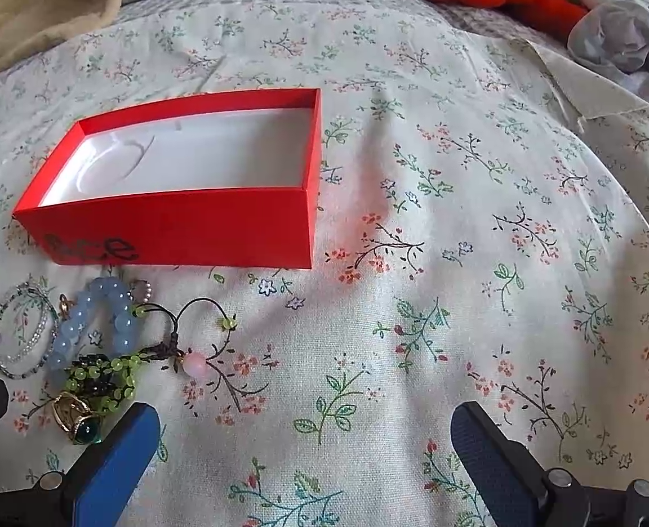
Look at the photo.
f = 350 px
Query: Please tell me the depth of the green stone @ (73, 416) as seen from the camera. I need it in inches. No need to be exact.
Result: 5 inches
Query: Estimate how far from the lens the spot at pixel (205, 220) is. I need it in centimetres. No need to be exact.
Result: 15 centimetres
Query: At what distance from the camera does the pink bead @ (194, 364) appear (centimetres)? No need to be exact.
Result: 15 centimetres
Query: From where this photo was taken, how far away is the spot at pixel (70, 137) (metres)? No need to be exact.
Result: 0.19 metres
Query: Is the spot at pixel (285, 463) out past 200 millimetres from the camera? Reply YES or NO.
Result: NO
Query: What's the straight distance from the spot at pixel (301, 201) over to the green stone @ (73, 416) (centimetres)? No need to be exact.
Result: 15 centimetres
